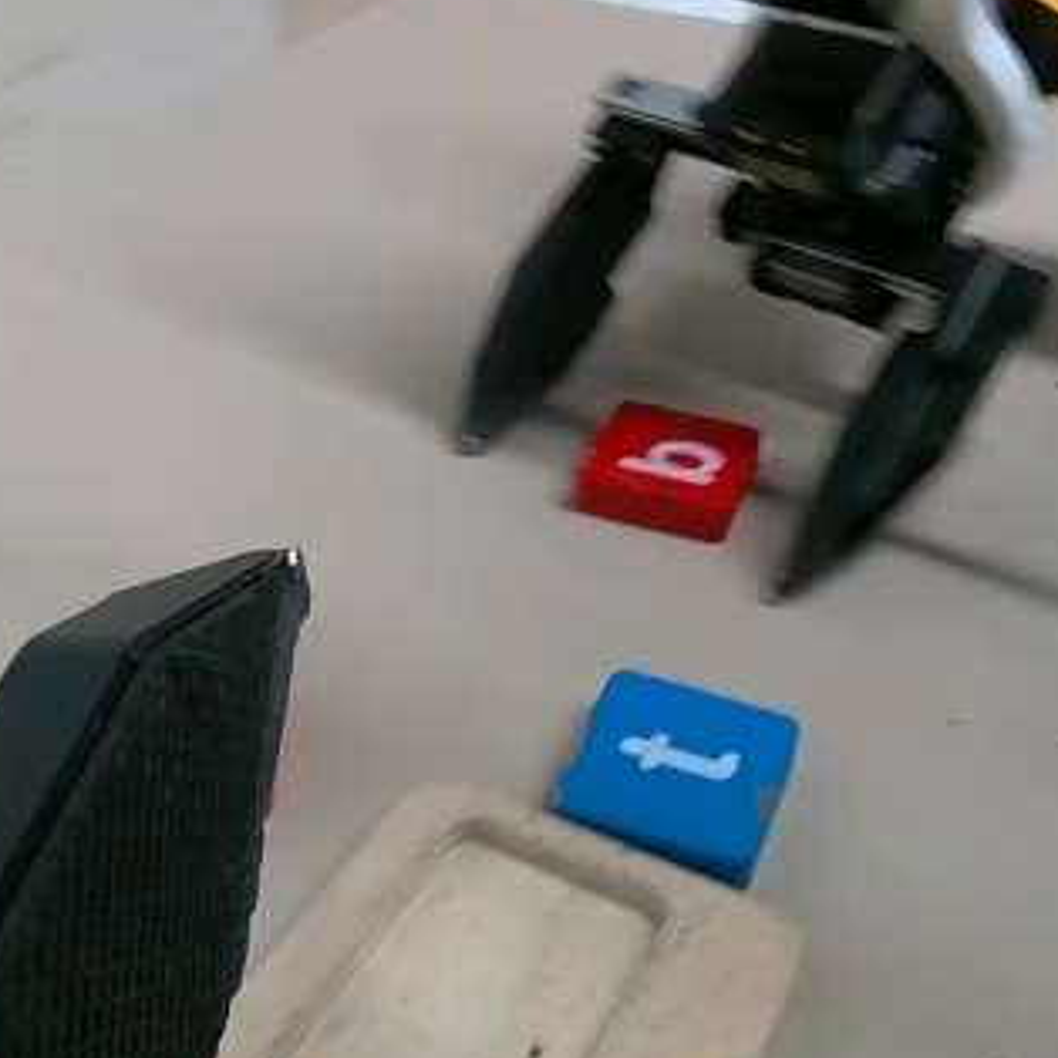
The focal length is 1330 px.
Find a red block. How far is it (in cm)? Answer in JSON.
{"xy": [662, 470], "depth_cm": 25.0}
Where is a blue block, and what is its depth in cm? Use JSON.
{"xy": [685, 766], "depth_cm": 19.1}
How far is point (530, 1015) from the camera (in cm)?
16.2
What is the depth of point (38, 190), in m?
0.357
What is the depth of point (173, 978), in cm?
7.5
